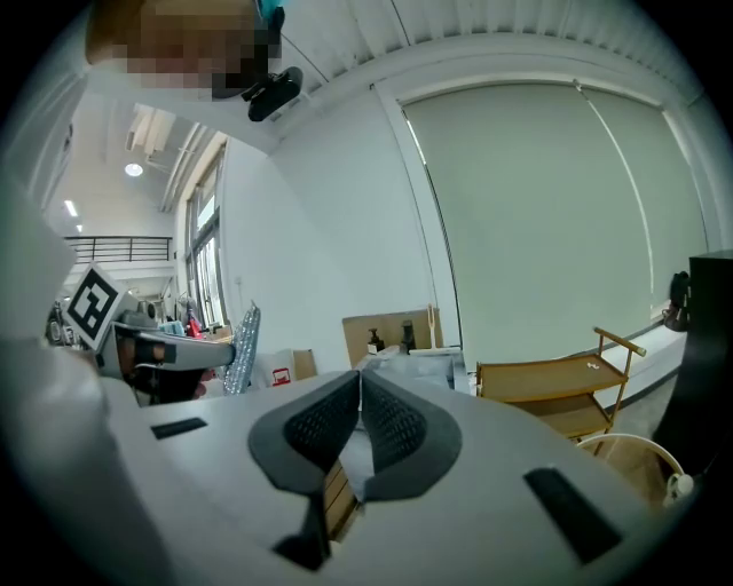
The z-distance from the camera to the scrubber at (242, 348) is 14.9 centimetres.
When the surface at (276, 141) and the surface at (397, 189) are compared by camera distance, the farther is the surface at (276, 141).
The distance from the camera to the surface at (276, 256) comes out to 137.7 centimetres.
